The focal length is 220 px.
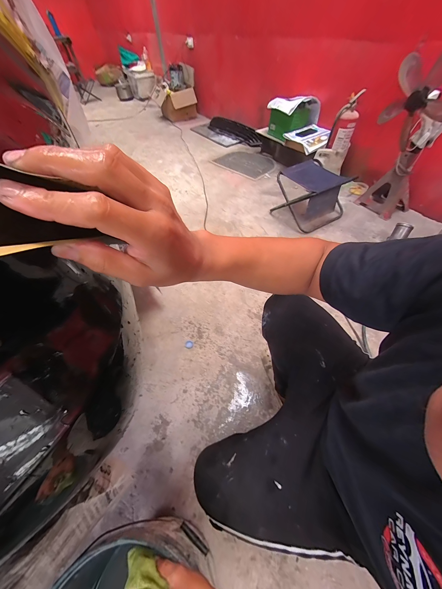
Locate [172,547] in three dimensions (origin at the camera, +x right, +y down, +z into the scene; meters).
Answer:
(-0.086, 0.448, 0.382)

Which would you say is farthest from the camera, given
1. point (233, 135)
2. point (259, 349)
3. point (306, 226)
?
point (233, 135)

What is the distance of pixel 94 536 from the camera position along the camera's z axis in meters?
0.601

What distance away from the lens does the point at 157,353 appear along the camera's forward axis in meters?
0.913

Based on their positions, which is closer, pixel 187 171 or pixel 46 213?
pixel 46 213

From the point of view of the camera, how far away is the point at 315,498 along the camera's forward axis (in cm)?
39.4

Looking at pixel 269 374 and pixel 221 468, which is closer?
pixel 221 468

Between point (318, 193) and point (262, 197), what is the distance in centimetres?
54.3

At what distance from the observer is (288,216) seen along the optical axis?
1.405 metres

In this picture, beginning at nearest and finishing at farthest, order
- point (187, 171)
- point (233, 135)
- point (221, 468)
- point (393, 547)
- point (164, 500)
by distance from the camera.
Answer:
point (393, 547), point (221, 468), point (164, 500), point (187, 171), point (233, 135)

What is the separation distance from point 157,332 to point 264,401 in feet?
1.766

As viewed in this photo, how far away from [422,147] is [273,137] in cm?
101.9

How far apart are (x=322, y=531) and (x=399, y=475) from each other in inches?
11.99

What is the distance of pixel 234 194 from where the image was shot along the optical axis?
1.637m

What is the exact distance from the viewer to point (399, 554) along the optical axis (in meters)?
0.186

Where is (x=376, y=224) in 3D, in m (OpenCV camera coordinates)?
(0.970, -0.434, 1.346)

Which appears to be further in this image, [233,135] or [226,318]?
[233,135]

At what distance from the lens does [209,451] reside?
0.503 meters

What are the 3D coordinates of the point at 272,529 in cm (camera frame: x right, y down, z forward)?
(9.3, 42.3, 38.8)

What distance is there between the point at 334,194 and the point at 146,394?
1394 mm

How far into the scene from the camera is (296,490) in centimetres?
40.3

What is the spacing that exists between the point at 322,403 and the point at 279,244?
372 mm

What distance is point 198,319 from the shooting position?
1015 millimetres
